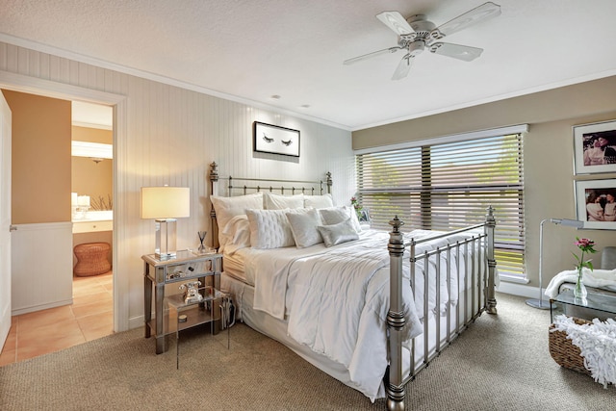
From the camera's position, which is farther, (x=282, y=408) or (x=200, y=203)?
(x=200, y=203)

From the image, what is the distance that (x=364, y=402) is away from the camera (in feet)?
6.03

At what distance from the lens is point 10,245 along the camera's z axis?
9.59 feet

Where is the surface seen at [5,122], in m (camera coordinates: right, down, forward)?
(-2.70, -0.74, 2.69)

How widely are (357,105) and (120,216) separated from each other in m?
3.18

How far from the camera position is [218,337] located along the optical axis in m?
2.74

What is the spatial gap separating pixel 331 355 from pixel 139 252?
2.18 m

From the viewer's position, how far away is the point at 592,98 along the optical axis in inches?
127

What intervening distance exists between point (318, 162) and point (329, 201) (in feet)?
2.85

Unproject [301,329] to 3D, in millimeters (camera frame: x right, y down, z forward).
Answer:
(-44, 876, 2125)

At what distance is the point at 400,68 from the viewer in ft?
8.06

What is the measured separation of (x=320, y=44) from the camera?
2.53 metres

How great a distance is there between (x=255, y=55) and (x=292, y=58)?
0.33 meters

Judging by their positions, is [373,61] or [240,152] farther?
[240,152]

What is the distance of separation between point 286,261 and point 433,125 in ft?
10.8

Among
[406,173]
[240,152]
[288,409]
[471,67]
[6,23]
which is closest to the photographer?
[288,409]

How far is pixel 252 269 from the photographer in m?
2.76

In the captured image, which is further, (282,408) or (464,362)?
(464,362)

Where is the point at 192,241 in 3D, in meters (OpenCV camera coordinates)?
(-1.30, 0.40, 3.38)

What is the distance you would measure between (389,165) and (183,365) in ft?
13.6

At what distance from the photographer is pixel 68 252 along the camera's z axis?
3.66 metres

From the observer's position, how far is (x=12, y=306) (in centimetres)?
326

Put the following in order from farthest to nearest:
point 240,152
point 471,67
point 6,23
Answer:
point 240,152
point 471,67
point 6,23
